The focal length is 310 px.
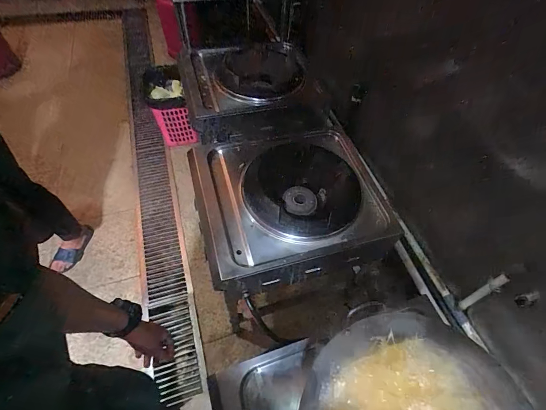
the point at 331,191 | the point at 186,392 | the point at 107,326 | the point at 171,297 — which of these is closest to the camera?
the point at 107,326

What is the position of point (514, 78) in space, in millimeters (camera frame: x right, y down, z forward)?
(493, -258, 604)

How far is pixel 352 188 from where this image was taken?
1.013 meters

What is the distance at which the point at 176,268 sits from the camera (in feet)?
4.770

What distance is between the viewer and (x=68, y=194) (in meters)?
1.625

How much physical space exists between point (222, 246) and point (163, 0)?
213.5cm

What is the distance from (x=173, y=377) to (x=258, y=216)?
75.2cm

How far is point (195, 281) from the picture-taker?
1437mm

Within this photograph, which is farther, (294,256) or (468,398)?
(294,256)

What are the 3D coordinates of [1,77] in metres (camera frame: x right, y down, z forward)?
(-1.818, -0.853, 2.154)

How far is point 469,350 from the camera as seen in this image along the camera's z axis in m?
0.617

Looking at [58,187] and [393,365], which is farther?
[58,187]

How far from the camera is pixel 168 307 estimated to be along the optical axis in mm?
1352

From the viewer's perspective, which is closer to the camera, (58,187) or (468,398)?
(468,398)

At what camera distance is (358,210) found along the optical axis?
0.984m

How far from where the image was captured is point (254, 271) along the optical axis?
0.838 meters

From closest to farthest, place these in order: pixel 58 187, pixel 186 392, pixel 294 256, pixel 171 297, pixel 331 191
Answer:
pixel 294 256 → pixel 331 191 → pixel 186 392 → pixel 171 297 → pixel 58 187

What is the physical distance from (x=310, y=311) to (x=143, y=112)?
1635 mm

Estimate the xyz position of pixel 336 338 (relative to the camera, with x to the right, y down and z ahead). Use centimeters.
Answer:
(12.8, 26.9, 61.7)

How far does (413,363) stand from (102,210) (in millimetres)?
1548

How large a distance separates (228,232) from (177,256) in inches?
26.75

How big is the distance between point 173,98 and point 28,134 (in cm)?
105.3

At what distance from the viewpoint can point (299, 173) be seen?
1067 mm
